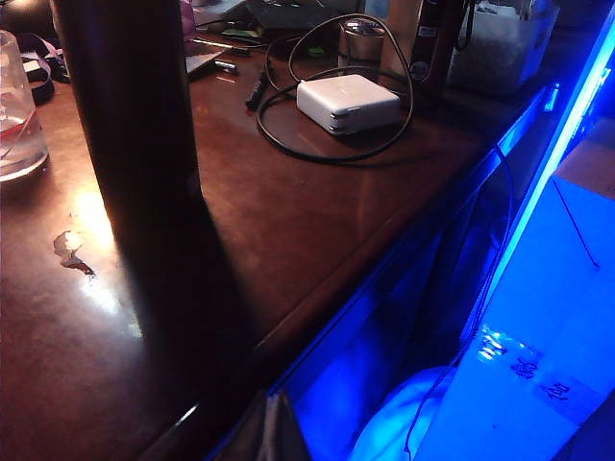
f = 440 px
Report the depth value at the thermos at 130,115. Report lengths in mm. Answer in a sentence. In this image, the depth of the thermos at 130,115 is roughly 239 millimeters.
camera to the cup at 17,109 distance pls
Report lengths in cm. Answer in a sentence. The range from the camera to the cup at 17,109 is 31.2 centimeters.
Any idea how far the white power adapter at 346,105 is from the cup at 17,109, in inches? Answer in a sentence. The 3D distance between the white power adapter at 346,105 and the cup at 17,109 comes to 10.3 inches.
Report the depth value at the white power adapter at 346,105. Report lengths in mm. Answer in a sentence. Looking through the camera, the white power adapter at 346,105 is about 408 millimeters away.
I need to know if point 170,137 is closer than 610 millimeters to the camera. Yes
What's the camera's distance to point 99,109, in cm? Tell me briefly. The camera is separated from point 99,109 by 23.5 centimeters.
